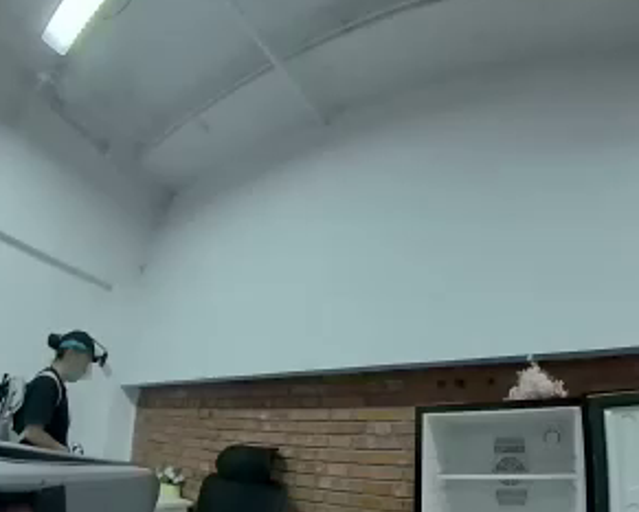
How far do you reckon point (558,502) is from point (172,106)? (in m) Leave out the unit.
Answer:
2.95
Please tell me the depth of point (525,86) as seen from the camera. (in m) Leave out the unit.
Answer:
1.42
What is the Euclidean distance between point (600,284) and point (356,214)? (in m) Leave out the unit.
Answer:
1.07
Compared with point (356,214), is point (172,106) farther from the camera? Answer yes or no.
Answer:
yes
Which object, point (299,201) or point (600,284), has more distance to the camera?
Answer:
point (299,201)
Which of point (348,214) and point (558,502) is the camera farther from?
Answer:
point (348,214)
I want to know how far point (525,86) is from point (348,214). (in m) Leave out the unit.
Answer:
1.07
